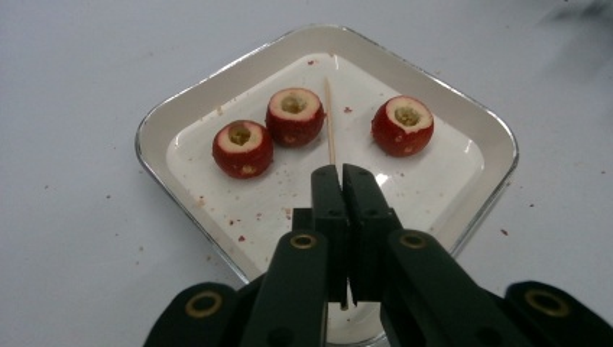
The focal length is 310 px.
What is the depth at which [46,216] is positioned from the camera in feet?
0.48

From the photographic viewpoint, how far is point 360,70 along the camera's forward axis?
20.7 cm

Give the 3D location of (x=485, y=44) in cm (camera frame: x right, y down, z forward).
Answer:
(13.6, -9.7, 23.5)

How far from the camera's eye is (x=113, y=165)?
16.3cm

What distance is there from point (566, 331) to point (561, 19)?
12.15 inches

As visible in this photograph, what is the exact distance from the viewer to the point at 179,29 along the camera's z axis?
9.01 inches

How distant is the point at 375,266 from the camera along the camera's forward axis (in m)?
0.07

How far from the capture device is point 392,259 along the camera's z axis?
0.07 metres

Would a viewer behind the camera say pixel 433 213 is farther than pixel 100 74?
No

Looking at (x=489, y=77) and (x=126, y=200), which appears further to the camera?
(x=489, y=77)

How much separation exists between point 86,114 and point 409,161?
186 millimetres

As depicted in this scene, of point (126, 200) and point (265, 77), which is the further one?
point (265, 77)

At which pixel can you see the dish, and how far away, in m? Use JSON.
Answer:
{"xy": [464, 122], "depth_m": 0.177}

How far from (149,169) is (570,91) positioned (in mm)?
263

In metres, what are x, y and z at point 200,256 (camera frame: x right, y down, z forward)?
(-0.046, 0.037, 0.138)

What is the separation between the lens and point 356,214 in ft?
0.26

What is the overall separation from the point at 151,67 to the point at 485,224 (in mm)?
219

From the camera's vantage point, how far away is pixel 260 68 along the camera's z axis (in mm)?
193
